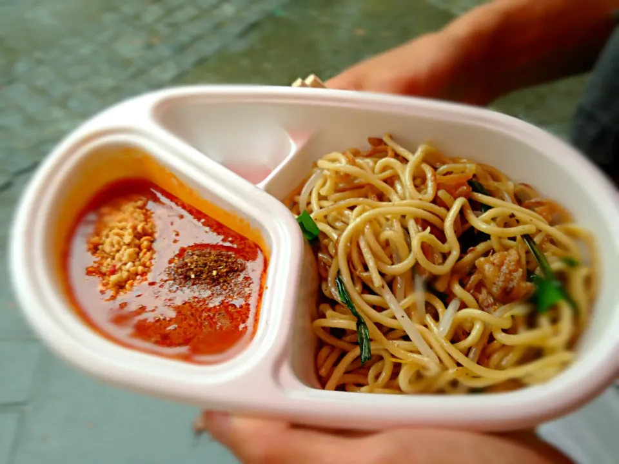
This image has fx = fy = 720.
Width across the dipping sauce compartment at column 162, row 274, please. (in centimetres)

Maybe 8.4 cm.

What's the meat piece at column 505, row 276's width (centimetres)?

Around 2.1 cm, I'd say.

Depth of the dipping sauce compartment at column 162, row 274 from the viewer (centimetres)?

Somewhere near 29.1 cm.

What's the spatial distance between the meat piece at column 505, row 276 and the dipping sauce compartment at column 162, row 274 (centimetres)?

They're about 13.5 cm apart.

